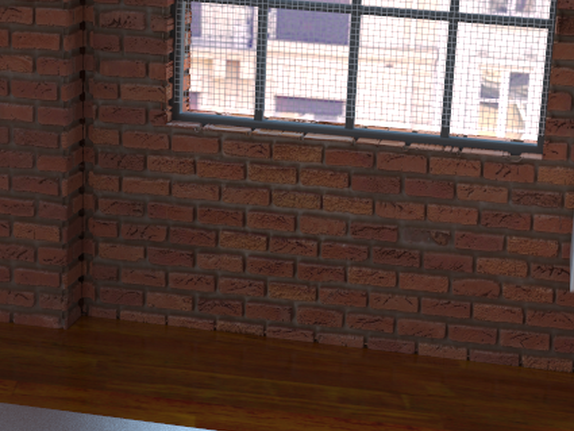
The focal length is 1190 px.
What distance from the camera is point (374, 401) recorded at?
11.7 ft

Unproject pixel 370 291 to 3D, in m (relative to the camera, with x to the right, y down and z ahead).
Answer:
(0.28, 0.25, 3.91)

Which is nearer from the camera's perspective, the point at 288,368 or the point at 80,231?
the point at 288,368

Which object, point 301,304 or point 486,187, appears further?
point 301,304

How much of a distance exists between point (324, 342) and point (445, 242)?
54 cm

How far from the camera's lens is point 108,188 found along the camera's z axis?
13.2 ft

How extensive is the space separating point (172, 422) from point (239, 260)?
727mm

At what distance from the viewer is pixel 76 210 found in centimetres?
400

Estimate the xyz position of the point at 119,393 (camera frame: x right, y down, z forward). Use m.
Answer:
(-0.49, 0.52, 3.58)

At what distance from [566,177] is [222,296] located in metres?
1.21

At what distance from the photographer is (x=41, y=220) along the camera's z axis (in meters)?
3.96

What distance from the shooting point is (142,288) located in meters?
4.09

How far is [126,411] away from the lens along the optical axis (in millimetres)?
3471

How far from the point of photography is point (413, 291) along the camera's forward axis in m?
3.88

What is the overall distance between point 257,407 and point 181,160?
2.90 feet

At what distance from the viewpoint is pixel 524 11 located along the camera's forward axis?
7.13 metres

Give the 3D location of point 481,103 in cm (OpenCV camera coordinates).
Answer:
(121, -70, 731)

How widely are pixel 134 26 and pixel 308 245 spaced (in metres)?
0.90

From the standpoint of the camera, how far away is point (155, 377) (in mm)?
3694

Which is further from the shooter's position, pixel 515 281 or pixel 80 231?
pixel 80 231

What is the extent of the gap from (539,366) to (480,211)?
55cm
